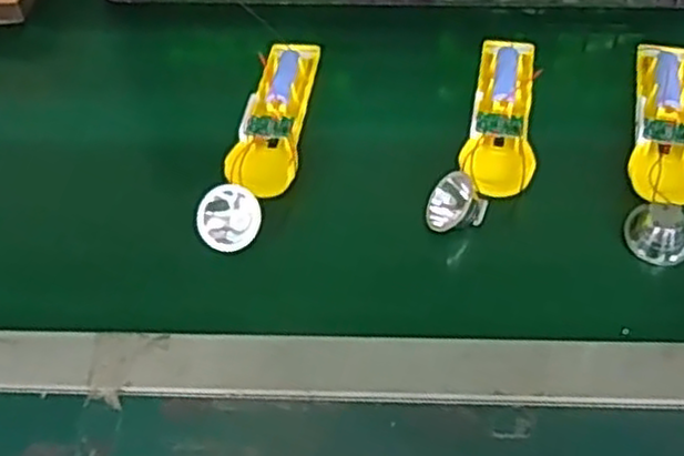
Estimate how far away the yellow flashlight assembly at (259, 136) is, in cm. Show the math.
Opposite edges: (313, 45), (219, 253)
Real size: about 17.6 cm
Apparent size = sqrt((313 - 219)^2 + (253 - 45)^2) = 228 px
Focal length: about 790 px
Distance from the camera = focal length * real size / apparent size = 790 * 17.6 / 228 = 61.0 cm
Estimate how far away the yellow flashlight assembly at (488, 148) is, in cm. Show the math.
Opposite edges: (514, 41), (447, 233)
Real size: about 15.3 cm
Apparent size = sqrt((514 - 447)^2 + (233 - 41)^2) = 203 px
Distance from the camera = focal length * real size / apparent size = 790 * 15.3 / 203 = 59.5 cm
